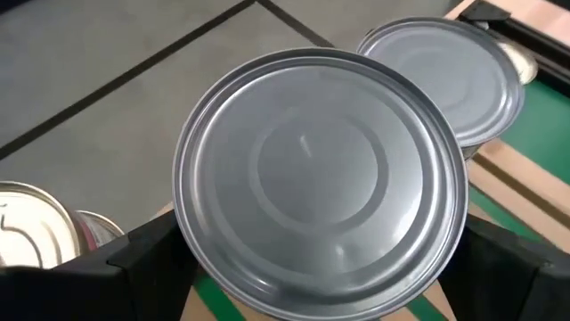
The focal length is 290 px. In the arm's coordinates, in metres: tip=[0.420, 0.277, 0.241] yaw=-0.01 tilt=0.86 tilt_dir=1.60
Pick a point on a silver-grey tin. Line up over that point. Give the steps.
Silver-grey tin: at (321, 196)
Where the gripper would land: (313, 213)
Offset right in the image: about 0.001 m
Offset up in the image: about -0.005 m (as if seen from straight overhead; perspective puts the point's pixel above the landing spot)
Image right, in the arm's axes = (cos(yaw), sin(yaw)) = (cos(-0.01), sin(-0.01)) = (1.000, -0.010)
Image up, in the arm's axes = (-sin(yaw), cos(yaw)) = (0.010, 1.000)
Move = offset right * image right + offset up * image up = 0.001 * (1.000, -0.010) + (-0.005) * (0.010, 1.000) = (0.001, -0.005) m
Goal = tip + move = (0.420, 0.277) + (0.001, -0.005) = (0.421, 0.272) m
Length of the move = sqrt(0.001^2 + (-0.005)^2) = 0.005 m
Already lined up (within 0.02 m)? 0.005 < 0.02, so yes
